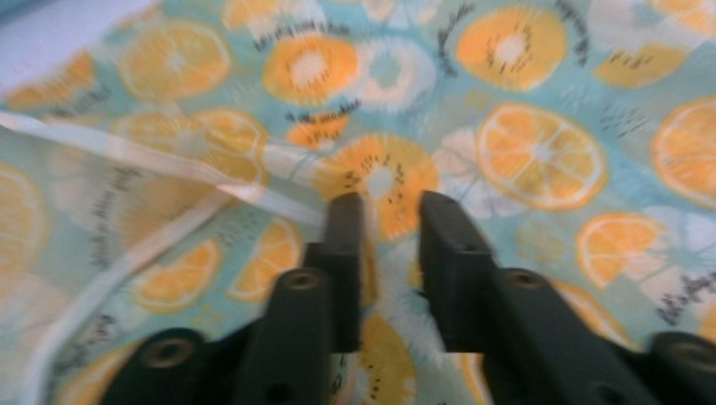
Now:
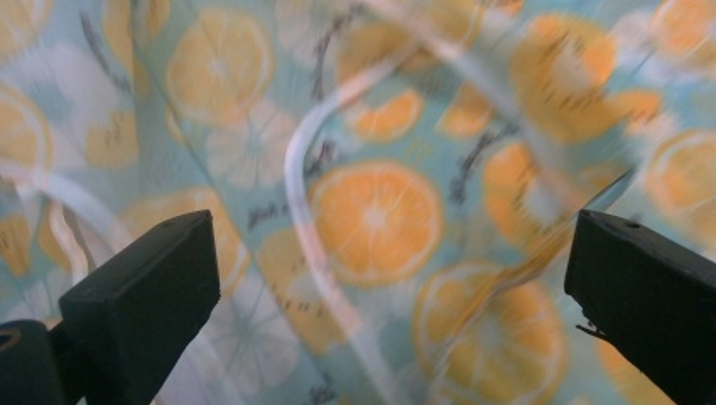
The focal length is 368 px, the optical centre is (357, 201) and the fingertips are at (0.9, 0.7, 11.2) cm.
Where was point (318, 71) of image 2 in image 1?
[100, 236]
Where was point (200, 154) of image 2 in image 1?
out of view
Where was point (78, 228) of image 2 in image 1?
out of view
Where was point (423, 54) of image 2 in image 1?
[233, 202]
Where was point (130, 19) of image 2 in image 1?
out of view
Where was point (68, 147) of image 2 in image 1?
out of view
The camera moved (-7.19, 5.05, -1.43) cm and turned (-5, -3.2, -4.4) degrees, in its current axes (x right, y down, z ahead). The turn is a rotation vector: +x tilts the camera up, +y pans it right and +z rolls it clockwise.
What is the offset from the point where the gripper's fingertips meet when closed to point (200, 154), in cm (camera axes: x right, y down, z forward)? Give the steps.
Same point in image 1: out of view, so can't triangulate
Estimated depth ≈ 16.3 cm
Right of the camera = (x - centre x) × depth / focal length = (200 - 357) × 16.3 / 368 = -7.0 cm
Down from the camera = (y - centre y) × depth / focal length = (154 - 201) × 16.3 / 368 = -2.1 cm
From the fingertips = (right, down, depth) - fingertips = (-7.0, -2.1, 16.3) - (0.9, 0.7, 11.2) = (-7.9, -2.8, 5.1) cm
Is that point where the fingertips would close? no
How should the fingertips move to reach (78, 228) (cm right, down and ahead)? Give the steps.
Same point in image 1: out of view, so can't triangulate
Estimated depth ≈ 15.7 cm
Right of the camera = (x - centre x) × depth / focal length = (78 - 357) × 15.7 / 368 = -11.9 cm
Down from the camera = (y - centre y) × depth / focal length = (228 - 201) × 15.7 / 368 = 1.2 cm
From the fingertips = (right, down, depth) - fingertips = (-11.9, 1.2, 15.7) - (0.9, 0.7, 11.2) = (-12.8, 0.5, 4.5) cm
Is that point where the fingertips would close? no
